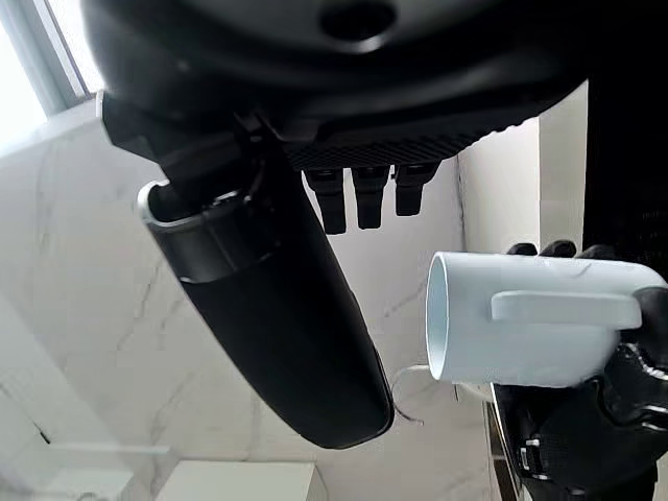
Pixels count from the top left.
(1) Would the spot at 254,303 be more than 30mm from the camera in this shot?
Solution: Yes.
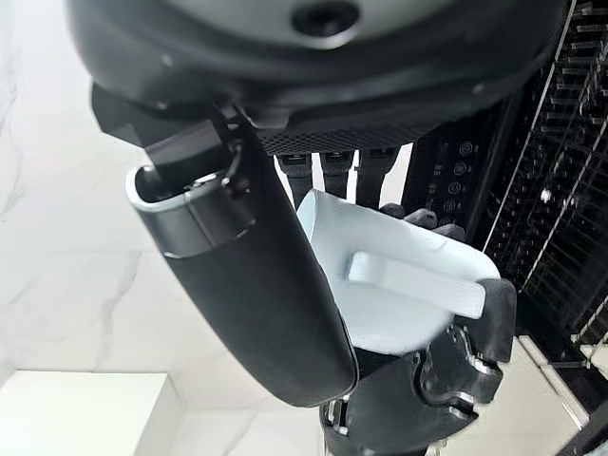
(2) Would the spot at 259,278 be more than 31mm from the camera in this shot?
Solution: Yes.
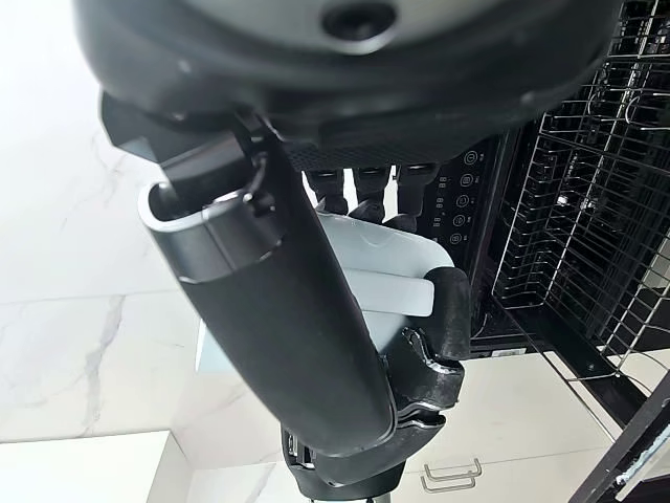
(3) Would the spot at 428,363 be more than 65mm from the camera in this shot?
Solution: Yes.
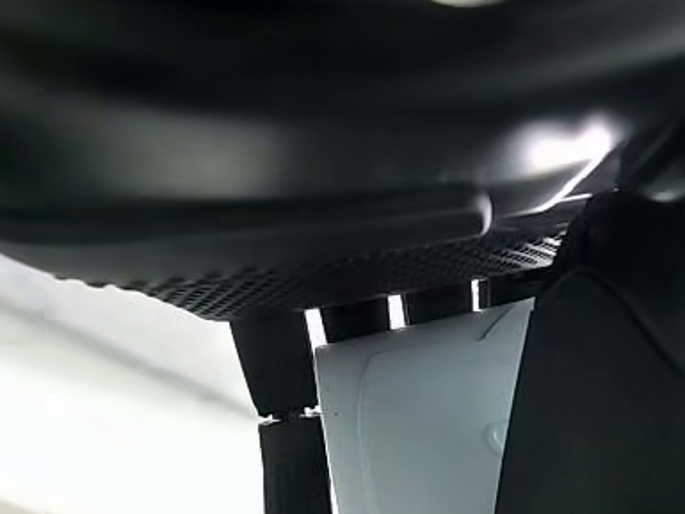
(4) Would the spot at 411,497 be more than 50mm from the camera in this shot?
Solution: Yes.
